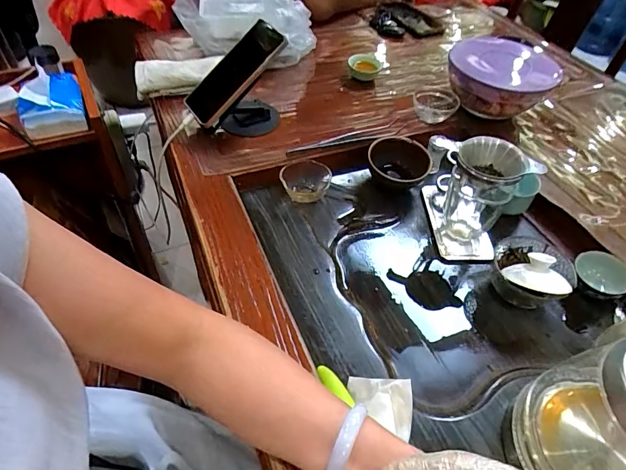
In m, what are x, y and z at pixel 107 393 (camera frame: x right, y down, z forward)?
(-0.252, 0.195, 0.491)

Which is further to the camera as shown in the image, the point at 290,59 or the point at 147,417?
the point at 290,59

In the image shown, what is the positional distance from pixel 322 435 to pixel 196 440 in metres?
0.262

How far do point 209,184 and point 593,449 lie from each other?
0.488 m

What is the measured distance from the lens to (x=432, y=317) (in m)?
0.646

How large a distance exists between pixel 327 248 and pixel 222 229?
135 millimetres

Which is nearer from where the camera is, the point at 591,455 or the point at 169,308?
the point at 169,308

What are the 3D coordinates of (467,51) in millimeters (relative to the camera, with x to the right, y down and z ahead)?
(259, -309, 684)

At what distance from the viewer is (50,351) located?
25.3cm

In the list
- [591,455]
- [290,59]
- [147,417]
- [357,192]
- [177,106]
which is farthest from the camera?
[290,59]

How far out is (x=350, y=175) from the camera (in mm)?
611

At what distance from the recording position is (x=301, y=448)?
0.299 metres

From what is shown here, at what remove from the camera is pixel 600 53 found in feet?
6.287

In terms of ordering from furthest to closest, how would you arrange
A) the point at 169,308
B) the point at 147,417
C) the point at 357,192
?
1. the point at 357,192
2. the point at 147,417
3. the point at 169,308

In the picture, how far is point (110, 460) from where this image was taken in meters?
0.378

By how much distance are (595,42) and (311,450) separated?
2.322 m

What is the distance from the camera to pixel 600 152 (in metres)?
0.620

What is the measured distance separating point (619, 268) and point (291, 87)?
0.540m

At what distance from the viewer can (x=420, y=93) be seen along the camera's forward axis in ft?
2.195

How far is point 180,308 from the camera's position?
0.329 metres

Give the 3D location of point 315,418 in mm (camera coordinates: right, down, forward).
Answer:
(2, 137, 301)

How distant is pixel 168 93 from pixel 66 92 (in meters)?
0.258
